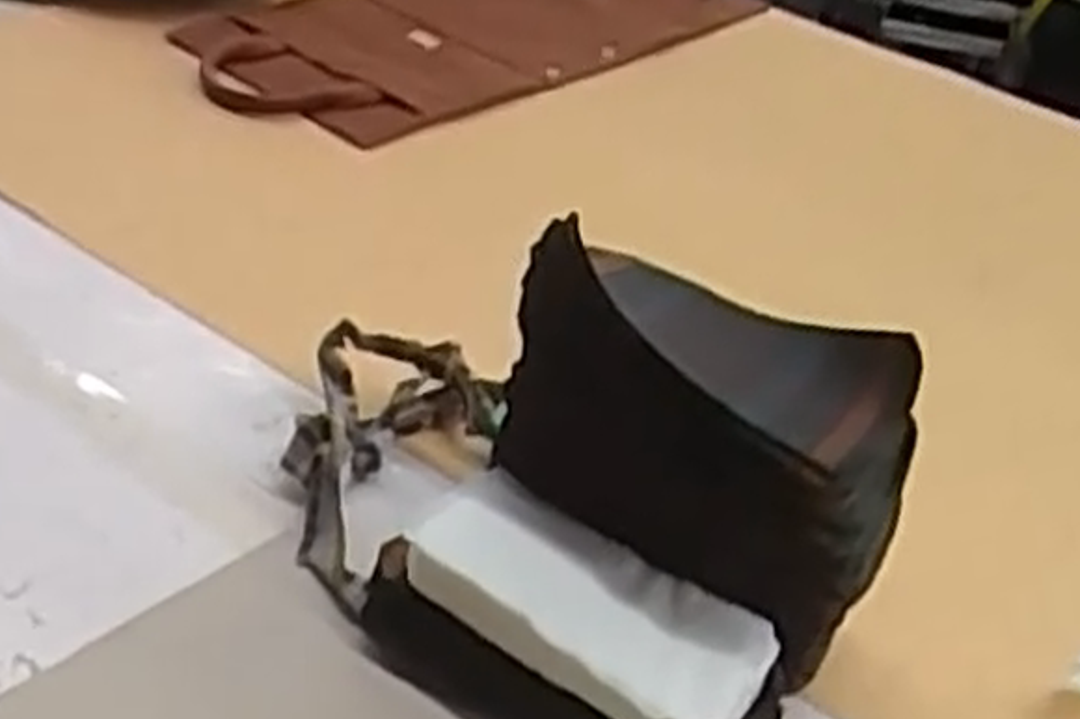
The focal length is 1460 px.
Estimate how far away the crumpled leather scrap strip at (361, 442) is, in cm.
72.0
